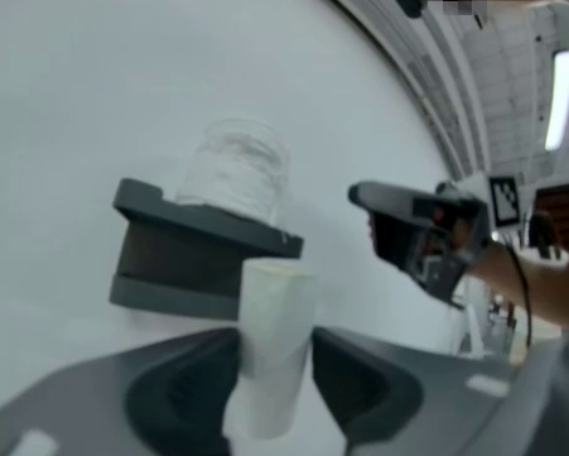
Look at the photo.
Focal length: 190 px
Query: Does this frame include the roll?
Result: yes
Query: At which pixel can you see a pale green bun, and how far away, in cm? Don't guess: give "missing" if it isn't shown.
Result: missing
